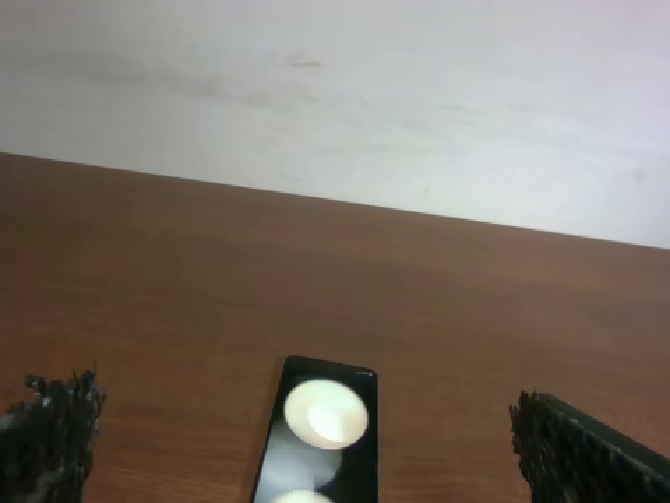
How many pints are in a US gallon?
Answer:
8 pints
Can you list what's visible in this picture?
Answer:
Brown surface, pale wall, black rectangular object, whitish round shapes, dark gripper fingers
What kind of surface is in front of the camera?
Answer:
It is a flat brown surface that looks like wood.
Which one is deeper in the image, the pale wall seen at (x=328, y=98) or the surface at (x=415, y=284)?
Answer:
The pale wall seen at (x=328, y=98)
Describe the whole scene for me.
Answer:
A brown, wood-like surface meets a pale, slightly marked wall. A glossy black rectangular object with whitish round shapes on it lies near the bottom edge, partly cut off. Dark, rough-edged gripper fingers show at the lower left and lower right.
